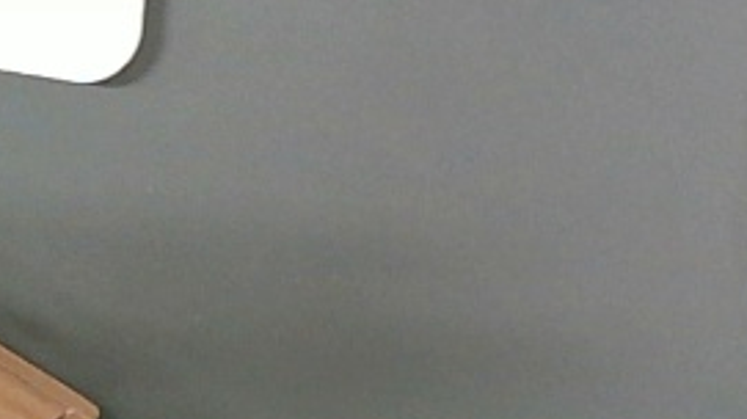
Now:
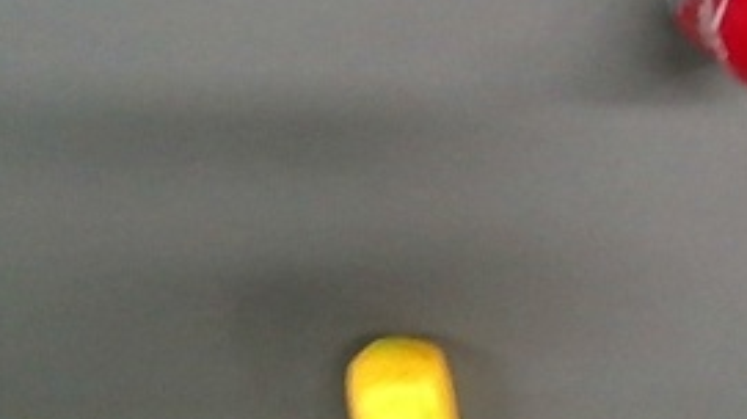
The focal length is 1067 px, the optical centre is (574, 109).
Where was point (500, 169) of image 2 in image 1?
out of view
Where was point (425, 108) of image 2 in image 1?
out of view
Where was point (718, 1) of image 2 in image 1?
out of view
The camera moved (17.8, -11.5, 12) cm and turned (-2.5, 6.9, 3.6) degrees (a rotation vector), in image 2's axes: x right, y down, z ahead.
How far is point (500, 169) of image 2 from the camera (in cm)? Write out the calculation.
In image 1: out of view, so can't triangulate
Depth ≈ 46.7 cm
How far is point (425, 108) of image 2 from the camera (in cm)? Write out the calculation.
In image 1: out of view, so can't triangulate
Depth ≈ 45.9 cm
